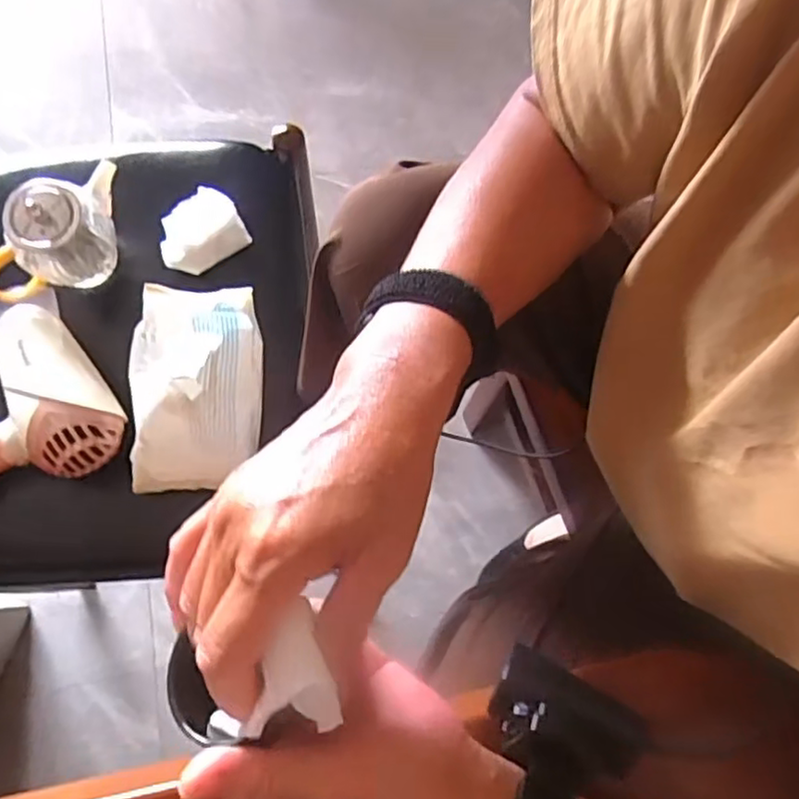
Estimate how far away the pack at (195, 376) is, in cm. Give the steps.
Endpoints: (195, 291), (195, 490)
Actual size ≈ 17.6 cm
Size in the image = 490 - 291 = 199 px
Focal length ≈ 650 px
Distance = focal length × actual size / size in the image = 650 × 17.6 / 199 = 57.5 cm
